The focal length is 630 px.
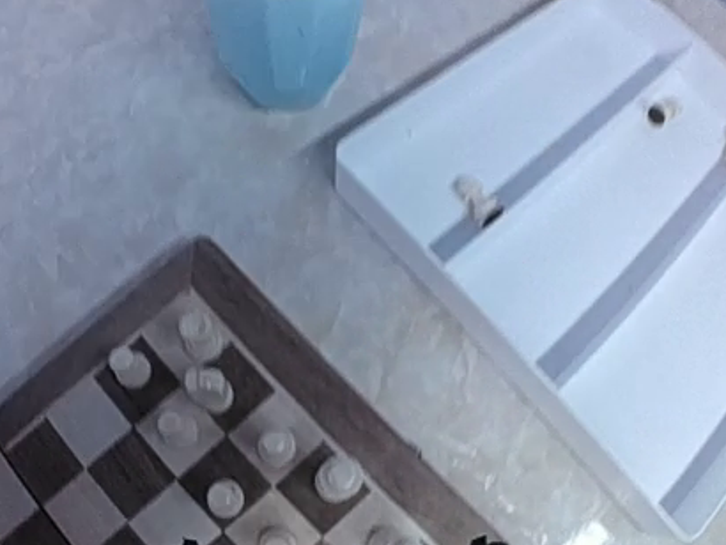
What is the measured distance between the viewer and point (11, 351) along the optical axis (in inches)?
11.43

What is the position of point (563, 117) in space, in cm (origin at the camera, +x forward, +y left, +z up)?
(37.0, -12.6, 9.6)

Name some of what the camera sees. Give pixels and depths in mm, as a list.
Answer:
- white tray (679, 319): 328 mm

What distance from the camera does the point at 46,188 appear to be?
32.6 cm

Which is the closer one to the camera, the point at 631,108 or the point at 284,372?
the point at 284,372

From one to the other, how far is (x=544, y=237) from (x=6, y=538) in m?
0.315

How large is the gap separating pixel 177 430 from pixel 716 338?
29.6cm

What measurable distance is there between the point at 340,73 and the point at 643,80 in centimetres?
21.5

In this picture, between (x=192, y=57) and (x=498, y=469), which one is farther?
(x=192, y=57)

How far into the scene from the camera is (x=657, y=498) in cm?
29.1

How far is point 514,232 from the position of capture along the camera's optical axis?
339 millimetres

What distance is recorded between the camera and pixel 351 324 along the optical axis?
12.38 inches

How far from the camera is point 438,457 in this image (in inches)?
11.57

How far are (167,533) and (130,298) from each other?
11.1 centimetres

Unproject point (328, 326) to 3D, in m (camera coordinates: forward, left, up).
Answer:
(0.313, 0.017, -0.027)

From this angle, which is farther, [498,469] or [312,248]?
[312,248]

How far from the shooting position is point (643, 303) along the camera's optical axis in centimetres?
32.4

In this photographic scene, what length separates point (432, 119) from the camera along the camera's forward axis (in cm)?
36.0
